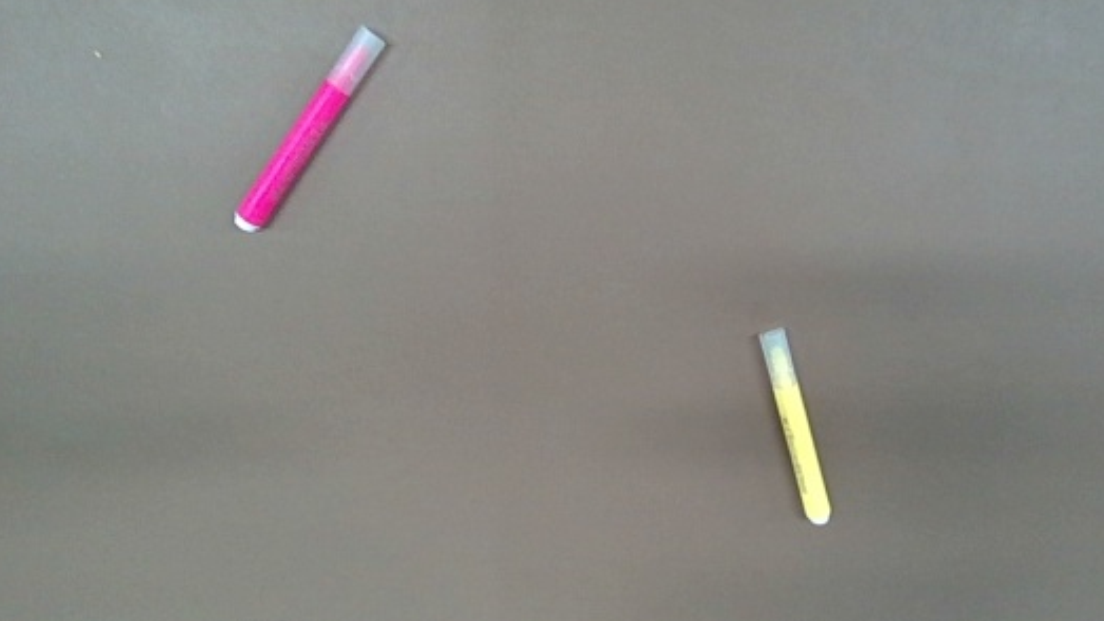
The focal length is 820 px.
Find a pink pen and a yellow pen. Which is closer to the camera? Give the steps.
Pink pen: pixel (328, 104), depth ≈ 44.3 cm
Yellow pen: pixel (792, 412), depth ≈ 50.4 cm
Compare the depths: 44.3 < 50.4
Answer: pink pen
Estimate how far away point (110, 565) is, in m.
0.52
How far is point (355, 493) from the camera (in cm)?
51.4
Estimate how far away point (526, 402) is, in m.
0.50
